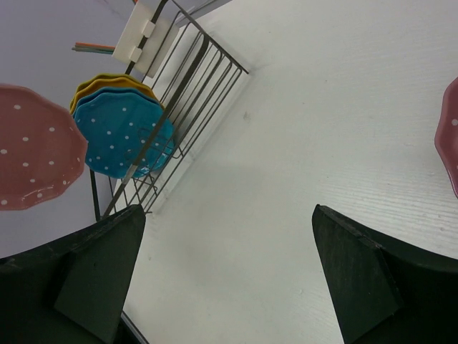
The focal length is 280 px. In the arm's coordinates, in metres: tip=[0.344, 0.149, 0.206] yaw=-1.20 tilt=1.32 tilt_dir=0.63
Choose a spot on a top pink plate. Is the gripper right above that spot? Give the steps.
Top pink plate: at (44, 146)
Spot straight below the gripper: (373, 239)
Gap right in the picture ≈ -0.302 m
Gap up in the picture ≈ 0.126 m
Picture right, in the arm's axes = (cos(yaw), sin(yaw)) = (cos(-1.20), sin(-1.20)) = (0.362, -0.932)
Picture up, in the arm's axes = (-sin(yaw), cos(yaw)) = (0.932, 0.362)
Move = gap right × picture right + gap up × picture up = -0.302 × (0.362, -0.932) + 0.126 × (0.932, 0.362) = (0.008, 0.327) m
New position = tip + move = (0.344, 0.149) + (0.008, 0.327) = (0.352, 0.476) m
Distance to move = √(0.008² + 0.327²) = 0.327 m
Lined up (within 0.02 m)? 0.327 ≥ 0.02, so no
